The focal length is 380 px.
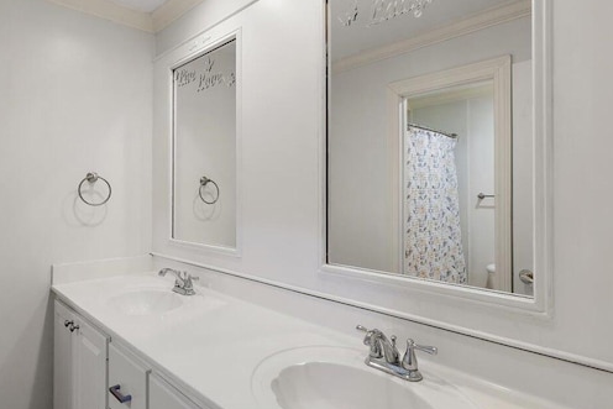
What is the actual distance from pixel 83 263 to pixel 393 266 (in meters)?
1.73

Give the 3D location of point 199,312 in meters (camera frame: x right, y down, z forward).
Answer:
(-0.44, 0.44, 1.57)

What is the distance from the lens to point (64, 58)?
6.53 feet

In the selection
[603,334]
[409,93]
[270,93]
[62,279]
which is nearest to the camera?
[603,334]

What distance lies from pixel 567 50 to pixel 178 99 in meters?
1.89

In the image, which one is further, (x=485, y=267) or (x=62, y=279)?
(x=62, y=279)

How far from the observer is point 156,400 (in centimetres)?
109

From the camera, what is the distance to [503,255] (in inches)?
40.5

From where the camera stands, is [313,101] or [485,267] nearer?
[485,267]

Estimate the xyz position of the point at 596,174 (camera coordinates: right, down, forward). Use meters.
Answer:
(0.62, -0.06, 0.86)

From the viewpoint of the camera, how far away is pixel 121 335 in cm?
127

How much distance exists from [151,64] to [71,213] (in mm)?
1040

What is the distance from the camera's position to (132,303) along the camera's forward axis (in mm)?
1898

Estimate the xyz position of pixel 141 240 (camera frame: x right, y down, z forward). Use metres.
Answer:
(-1.03, 0.22, 2.33)

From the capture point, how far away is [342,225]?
1366 millimetres

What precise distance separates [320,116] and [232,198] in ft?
2.12

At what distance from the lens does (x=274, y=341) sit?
126 centimetres

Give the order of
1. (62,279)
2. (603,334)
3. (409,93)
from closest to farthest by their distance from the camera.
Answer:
(603,334) < (409,93) < (62,279)

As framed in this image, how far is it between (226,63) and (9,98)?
1.11 m

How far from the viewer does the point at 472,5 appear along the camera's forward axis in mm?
1068

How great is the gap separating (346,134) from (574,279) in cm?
78

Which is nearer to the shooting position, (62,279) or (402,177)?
(402,177)

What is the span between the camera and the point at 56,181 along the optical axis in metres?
1.97
